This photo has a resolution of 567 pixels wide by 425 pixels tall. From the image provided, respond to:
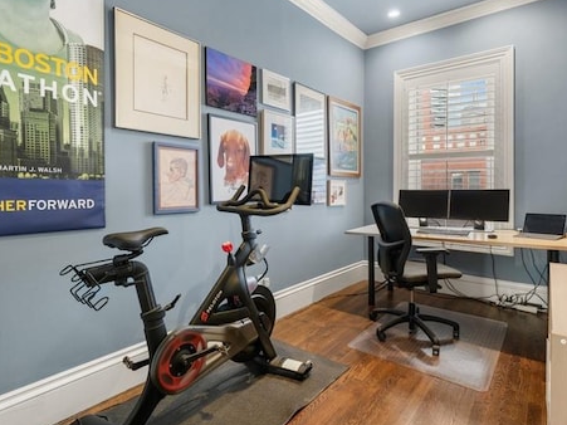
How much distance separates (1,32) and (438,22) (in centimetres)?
369

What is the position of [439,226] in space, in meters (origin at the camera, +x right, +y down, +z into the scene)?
(1.55, 0.14, 3.30)

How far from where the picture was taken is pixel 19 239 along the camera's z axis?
1576 mm

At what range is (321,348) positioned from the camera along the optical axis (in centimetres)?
243

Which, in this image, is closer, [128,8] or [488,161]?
[128,8]

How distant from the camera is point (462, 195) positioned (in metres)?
3.12

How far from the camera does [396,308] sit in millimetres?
3120

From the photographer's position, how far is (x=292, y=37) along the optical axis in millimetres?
3005

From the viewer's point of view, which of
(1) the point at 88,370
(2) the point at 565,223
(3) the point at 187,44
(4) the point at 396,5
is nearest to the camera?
(1) the point at 88,370

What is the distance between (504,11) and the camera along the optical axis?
310 cm

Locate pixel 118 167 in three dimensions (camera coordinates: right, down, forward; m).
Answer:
(-0.93, -0.26, 1.90)

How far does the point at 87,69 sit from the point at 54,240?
2.92ft

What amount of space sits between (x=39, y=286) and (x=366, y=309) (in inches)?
99.4

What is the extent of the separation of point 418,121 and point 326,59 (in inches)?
48.0

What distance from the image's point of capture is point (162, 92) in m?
2.04

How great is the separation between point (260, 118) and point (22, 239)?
5.86 ft

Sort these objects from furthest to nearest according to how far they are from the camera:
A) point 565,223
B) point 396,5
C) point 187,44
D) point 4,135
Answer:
point 396,5, point 565,223, point 187,44, point 4,135

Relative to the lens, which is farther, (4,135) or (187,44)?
(187,44)

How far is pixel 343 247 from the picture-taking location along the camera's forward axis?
12.4ft

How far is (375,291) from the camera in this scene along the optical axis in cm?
360

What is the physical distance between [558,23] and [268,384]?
378 cm

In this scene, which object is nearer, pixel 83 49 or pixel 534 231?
pixel 83 49

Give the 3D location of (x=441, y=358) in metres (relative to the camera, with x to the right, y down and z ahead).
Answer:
(1.05, 0.96, 2.25)
